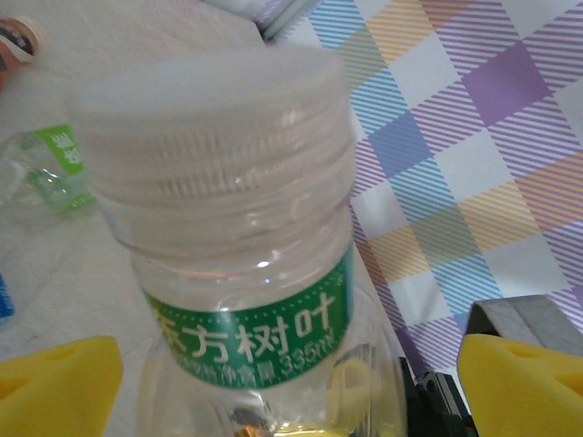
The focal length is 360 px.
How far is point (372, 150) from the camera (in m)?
0.658
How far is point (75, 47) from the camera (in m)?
0.373
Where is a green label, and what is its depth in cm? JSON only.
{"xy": [57, 137], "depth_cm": 26.5}
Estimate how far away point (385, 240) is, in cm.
67.0
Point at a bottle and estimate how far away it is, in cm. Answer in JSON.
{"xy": [43, 177], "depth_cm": 25.1}
